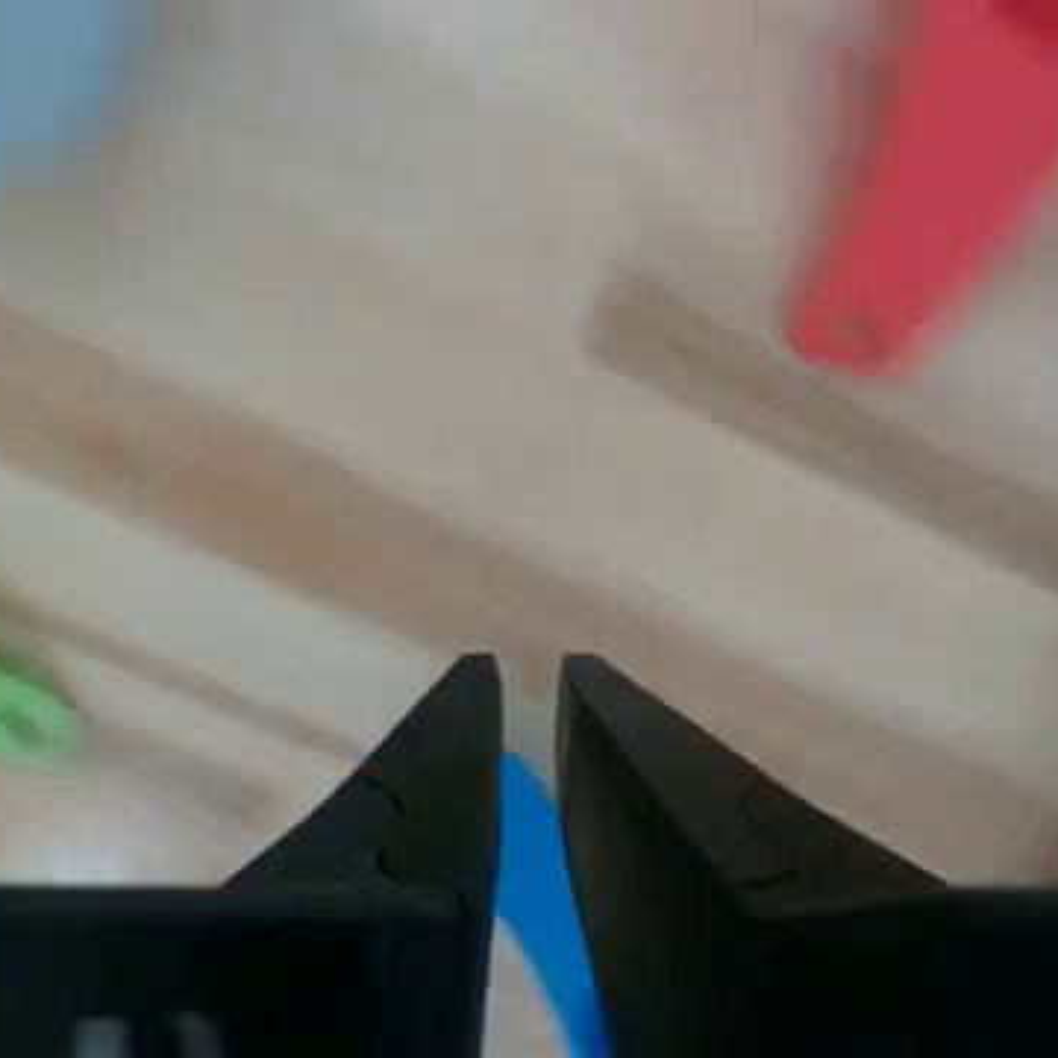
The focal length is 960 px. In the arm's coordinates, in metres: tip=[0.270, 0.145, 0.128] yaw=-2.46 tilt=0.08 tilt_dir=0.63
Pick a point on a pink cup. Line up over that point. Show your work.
Pink cup: pixel (974, 148)
Going straight down, the gripper lands at: (530, 420)
Offset right in the image ≈ 0.089 m
Offset up in the image ≈ 0.063 m
Image right, in the arm's axes = (cos(yaw), sin(yaw)) = (cos(-2.46), sin(-2.46)) = (-0.777, -0.630)
Image up, in the arm's axes = (-sin(yaw), cos(yaw)) = (0.630, -0.777)
Move = offset right × image right + offset up × image up = 0.089 × (-0.777, -0.630) + 0.063 × (0.630, -0.777) = (-0.029, -0.105) m
Target = tip + move = (0.270, 0.145) + (-0.029, -0.105) = (0.241, 0.040) m
Length of the move = √((-0.029)² + (-0.105)²) = 0.109 m
Already lined up (within 0.02 m)? 0.109 ≥ 0.02, so no
